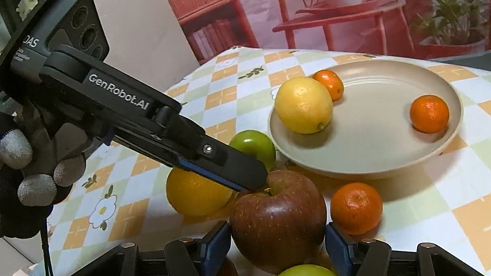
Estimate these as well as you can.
### Is this statement false or true: the red apple is not to the left of the loose mandarin seen at column 356, row 207?
false

### Which horizontal direction in the camera image points from the red apple toward the loose mandarin seen at column 356, row 207: left or right?
right

### With only the camera's flash lighting them and equally reflective surfaces, which should I tell someone will look brighter, the lemon or the red apple?
the red apple

### Would light from a torch held at the lemon have to travel left or right across the picture to reach the yellow-orange citrus?
left

### If the camera swivels sideways, in which direction, left or right, does the plate seen at column 363, row 147 get centred before it is lost?
right

